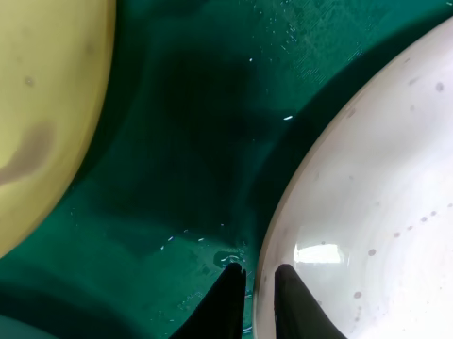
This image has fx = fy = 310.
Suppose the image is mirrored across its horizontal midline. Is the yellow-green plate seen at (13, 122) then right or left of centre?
left
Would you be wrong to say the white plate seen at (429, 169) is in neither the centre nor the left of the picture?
no
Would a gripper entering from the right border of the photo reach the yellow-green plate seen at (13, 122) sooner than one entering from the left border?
no
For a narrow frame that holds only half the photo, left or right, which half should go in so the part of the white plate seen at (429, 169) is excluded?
left
